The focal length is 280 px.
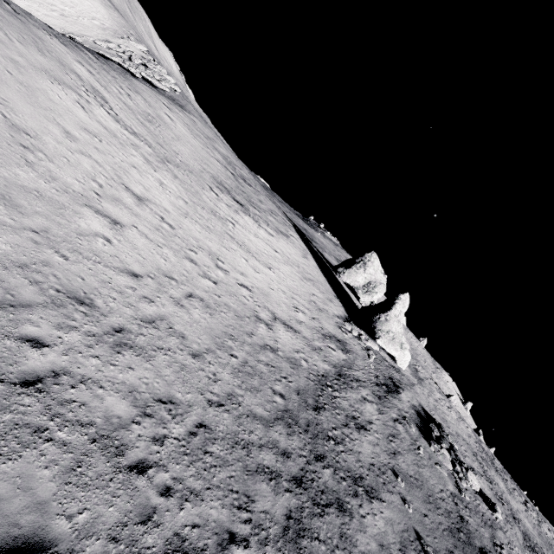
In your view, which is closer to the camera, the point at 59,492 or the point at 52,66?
the point at 59,492

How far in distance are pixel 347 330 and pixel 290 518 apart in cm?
1814

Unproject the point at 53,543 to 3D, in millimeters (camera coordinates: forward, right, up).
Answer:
(5031, -4064, -4835)

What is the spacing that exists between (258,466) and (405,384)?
21009mm

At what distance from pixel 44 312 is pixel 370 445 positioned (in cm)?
1637

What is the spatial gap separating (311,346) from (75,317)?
45.4ft

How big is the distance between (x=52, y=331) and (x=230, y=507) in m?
7.02

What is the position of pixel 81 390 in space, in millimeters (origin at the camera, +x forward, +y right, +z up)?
(7133, -5026, -2931)

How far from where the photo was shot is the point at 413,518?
13352mm

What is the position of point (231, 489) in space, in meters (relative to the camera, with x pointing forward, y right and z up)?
(8.33, -1.37, -6.39)

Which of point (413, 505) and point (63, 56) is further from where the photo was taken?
point (63, 56)

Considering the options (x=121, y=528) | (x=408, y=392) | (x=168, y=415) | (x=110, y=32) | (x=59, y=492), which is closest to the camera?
(x=59, y=492)

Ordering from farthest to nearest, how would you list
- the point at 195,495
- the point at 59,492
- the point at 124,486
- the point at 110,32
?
the point at 110,32 → the point at 195,495 → the point at 124,486 → the point at 59,492

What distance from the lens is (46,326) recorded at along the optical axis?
24.4ft

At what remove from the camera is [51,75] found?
14.3m

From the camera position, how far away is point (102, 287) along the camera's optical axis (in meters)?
9.66

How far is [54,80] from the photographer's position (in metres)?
14.2

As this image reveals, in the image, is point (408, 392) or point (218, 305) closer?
point (218, 305)

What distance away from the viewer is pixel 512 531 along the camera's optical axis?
61.8ft

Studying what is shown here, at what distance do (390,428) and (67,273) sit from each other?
19.9 meters

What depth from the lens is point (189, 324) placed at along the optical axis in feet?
39.1

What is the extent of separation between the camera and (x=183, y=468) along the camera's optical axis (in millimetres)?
7758

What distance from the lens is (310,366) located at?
16953 millimetres
